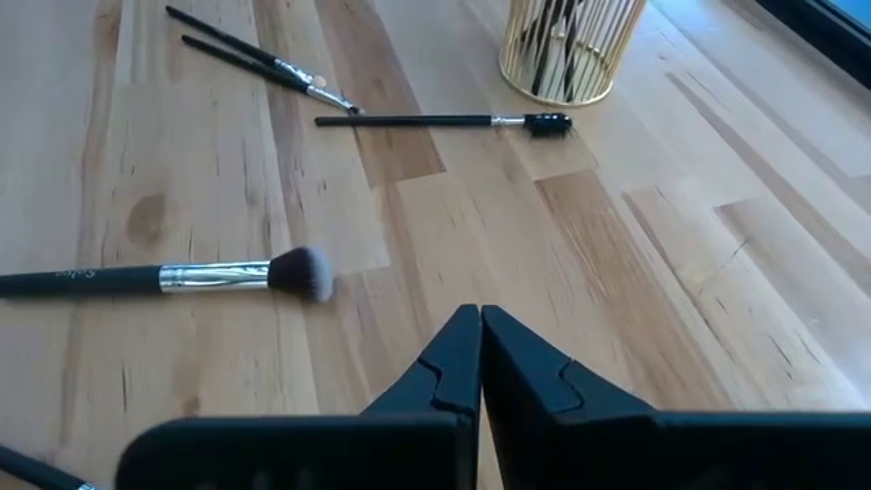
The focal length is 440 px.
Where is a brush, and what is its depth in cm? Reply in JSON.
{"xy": [297, 272], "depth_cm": 19.1}
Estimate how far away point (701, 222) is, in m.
0.23
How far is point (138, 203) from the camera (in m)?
0.22
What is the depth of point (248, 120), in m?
0.25
